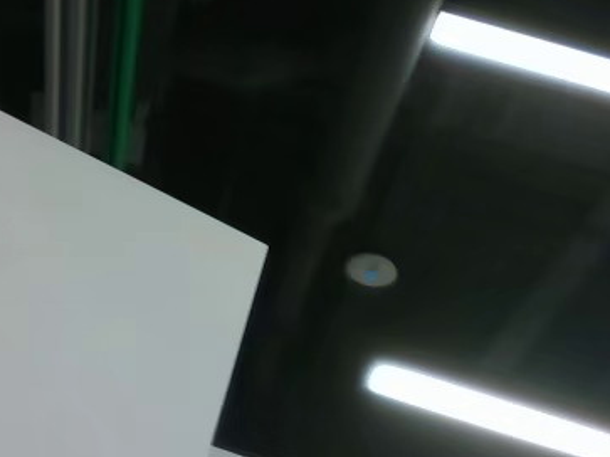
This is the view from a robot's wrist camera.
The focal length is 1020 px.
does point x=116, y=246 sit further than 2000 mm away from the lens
no
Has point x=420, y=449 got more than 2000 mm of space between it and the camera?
yes
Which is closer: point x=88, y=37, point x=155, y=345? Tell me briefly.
Point x=155, y=345, by the look of it.
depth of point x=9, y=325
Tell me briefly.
936 mm, roughly.
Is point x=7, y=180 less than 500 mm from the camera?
no
